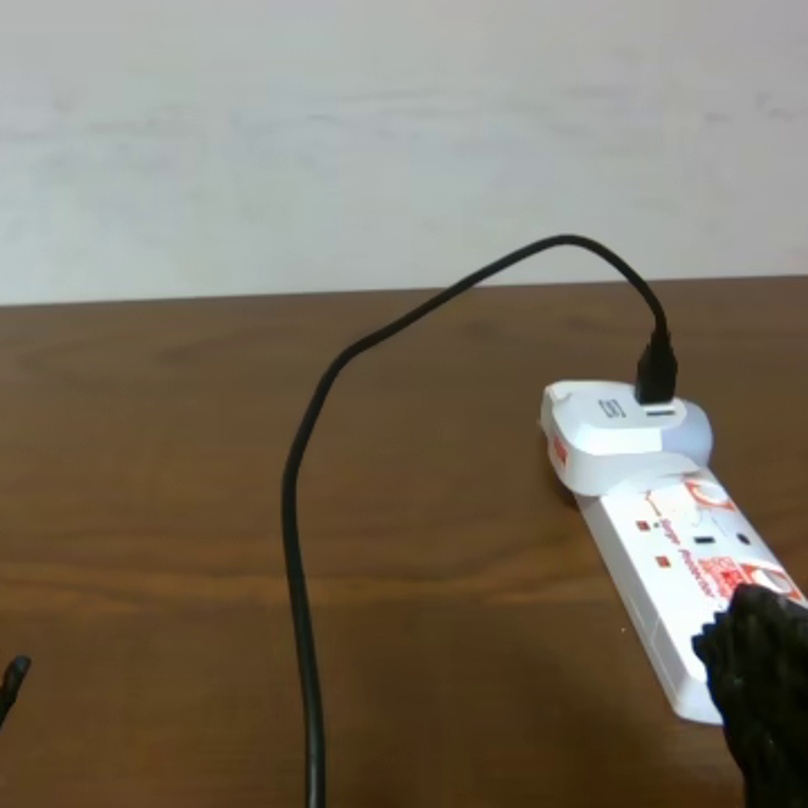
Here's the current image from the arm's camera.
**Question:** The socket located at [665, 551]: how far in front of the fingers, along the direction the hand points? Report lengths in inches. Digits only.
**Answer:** 7.2

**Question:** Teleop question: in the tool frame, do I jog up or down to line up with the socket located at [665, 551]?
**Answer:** down

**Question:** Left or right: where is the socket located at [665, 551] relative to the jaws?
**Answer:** right

